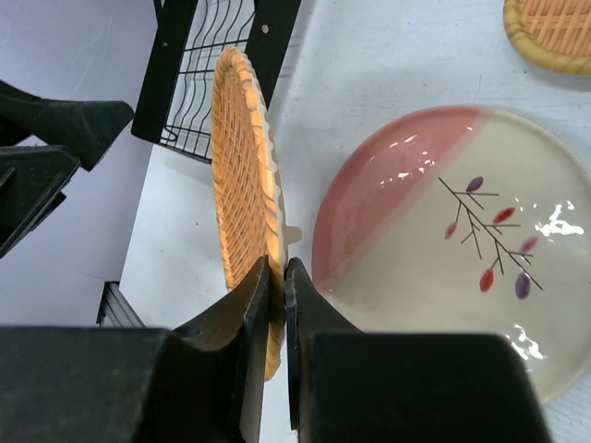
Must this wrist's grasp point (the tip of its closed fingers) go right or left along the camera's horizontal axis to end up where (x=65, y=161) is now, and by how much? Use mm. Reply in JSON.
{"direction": "left", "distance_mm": 129}

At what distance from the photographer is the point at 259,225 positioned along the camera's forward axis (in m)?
0.190

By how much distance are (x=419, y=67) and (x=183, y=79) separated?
423mm

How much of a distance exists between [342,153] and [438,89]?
0.101 meters

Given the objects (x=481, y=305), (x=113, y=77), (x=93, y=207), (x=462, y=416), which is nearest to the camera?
(x=462, y=416)

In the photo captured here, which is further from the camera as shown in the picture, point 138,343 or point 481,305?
point 481,305

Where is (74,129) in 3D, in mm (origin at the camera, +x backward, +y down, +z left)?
(-290, -79, 180)

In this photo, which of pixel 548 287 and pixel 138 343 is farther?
pixel 548 287

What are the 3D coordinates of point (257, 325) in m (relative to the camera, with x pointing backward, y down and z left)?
(-0.101, 0.028, 0.011)

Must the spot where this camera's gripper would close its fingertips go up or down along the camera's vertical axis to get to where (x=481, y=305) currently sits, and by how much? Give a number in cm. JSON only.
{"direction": "down", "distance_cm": 3.2}

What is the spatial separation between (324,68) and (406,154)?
0.549ft

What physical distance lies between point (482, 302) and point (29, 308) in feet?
2.621

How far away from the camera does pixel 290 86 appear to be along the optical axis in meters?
0.421

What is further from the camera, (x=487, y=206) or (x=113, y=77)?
(x=113, y=77)

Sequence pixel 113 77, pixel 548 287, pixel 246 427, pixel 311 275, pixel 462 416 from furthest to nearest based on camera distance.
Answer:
pixel 113 77, pixel 311 275, pixel 548 287, pixel 246 427, pixel 462 416

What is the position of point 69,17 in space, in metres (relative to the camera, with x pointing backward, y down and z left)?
(-0.606, -0.356, 0.383)

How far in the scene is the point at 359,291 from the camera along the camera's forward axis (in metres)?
0.290

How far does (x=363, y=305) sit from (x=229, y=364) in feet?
0.758

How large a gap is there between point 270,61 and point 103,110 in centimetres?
18.4

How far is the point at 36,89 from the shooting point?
60.6cm

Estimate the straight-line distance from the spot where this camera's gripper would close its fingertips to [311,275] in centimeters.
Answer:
21.2

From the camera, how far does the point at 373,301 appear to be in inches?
11.01

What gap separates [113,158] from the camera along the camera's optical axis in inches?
28.03

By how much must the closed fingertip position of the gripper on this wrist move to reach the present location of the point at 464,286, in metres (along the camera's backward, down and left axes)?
(-0.081, 0.022, -0.115)

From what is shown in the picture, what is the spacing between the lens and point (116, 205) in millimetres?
743

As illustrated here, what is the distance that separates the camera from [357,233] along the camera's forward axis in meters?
0.298

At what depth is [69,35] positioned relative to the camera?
613 millimetres
